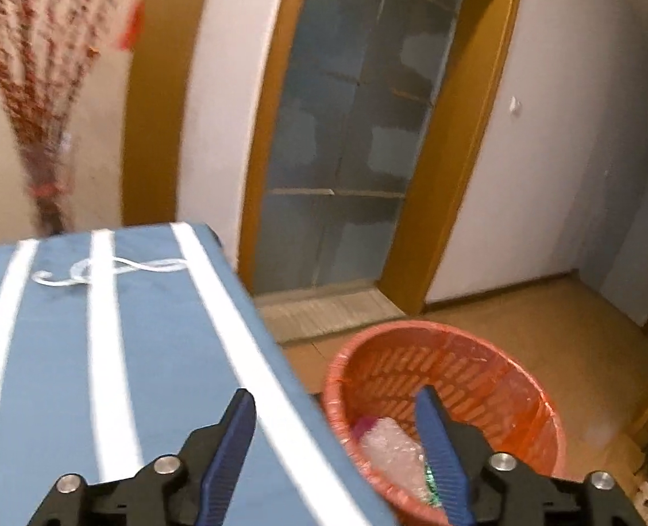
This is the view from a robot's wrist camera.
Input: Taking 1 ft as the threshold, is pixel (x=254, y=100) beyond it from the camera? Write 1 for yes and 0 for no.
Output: 1
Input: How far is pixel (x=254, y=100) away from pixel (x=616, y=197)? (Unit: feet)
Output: 13.5
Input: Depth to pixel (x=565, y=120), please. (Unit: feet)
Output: 5.7
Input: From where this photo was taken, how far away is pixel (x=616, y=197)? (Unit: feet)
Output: 9.8
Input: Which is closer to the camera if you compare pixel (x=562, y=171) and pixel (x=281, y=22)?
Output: pixel (x=281, y=22)
